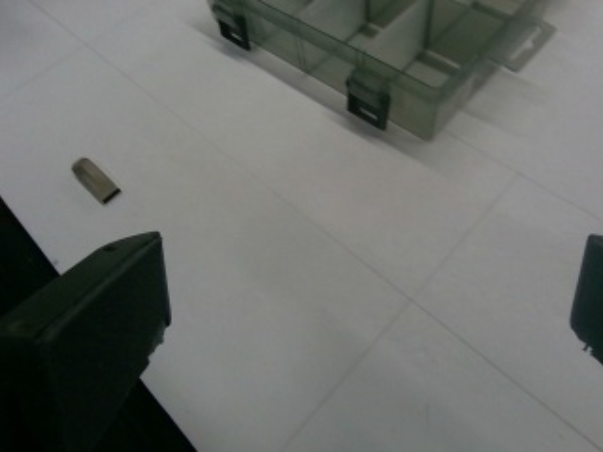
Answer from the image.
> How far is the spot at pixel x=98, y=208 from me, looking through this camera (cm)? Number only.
24.3
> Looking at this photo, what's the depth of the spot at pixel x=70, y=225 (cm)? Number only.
24.0
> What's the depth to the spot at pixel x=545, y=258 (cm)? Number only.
18.7
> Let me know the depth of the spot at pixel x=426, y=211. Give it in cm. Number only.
20.8
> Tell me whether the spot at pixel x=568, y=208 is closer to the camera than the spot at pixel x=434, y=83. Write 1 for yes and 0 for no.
1
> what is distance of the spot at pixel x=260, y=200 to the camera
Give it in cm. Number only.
22.7
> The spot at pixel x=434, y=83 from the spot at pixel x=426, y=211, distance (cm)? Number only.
9.2
